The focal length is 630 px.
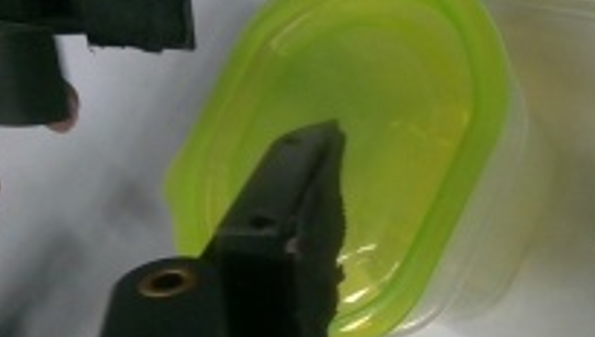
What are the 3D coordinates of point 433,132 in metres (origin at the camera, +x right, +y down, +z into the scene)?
(0.031, -0.008, 0.140)

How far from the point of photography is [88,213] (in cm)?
36.6

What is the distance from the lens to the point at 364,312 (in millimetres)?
131

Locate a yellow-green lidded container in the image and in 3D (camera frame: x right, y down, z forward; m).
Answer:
(367,114), at (0.018, -0.014, 0.158)

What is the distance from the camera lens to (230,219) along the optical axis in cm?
7.9

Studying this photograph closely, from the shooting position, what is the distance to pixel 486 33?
5.09 inches

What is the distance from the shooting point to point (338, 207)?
4.08 inches

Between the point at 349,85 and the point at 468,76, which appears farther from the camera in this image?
the point at 349,85

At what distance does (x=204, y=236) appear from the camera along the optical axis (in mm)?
180

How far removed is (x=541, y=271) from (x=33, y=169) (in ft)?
1.179

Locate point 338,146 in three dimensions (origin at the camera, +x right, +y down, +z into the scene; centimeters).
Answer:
(0.7, -0.4, 10.6)

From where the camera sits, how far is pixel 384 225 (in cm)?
14.2

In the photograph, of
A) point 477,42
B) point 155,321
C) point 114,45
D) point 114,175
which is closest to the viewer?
point 155,321

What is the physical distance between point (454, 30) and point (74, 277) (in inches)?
10.93

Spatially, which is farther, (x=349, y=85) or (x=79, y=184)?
(x=79, y=184)

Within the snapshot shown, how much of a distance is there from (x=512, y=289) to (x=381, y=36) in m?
0.080

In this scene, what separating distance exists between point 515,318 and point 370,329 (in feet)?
0.201

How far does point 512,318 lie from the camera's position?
17.0 centimetres
